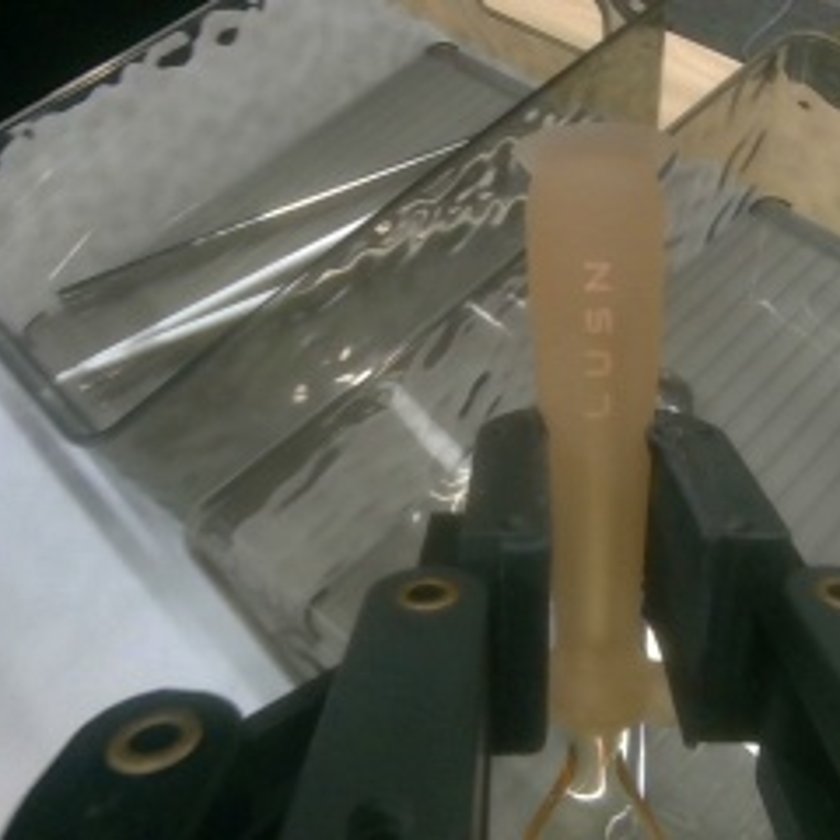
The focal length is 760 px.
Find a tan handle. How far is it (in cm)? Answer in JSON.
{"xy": [596, 211], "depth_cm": 8.1}
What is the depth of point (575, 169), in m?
0.081
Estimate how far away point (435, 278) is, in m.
0.272
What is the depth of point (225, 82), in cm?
33.4
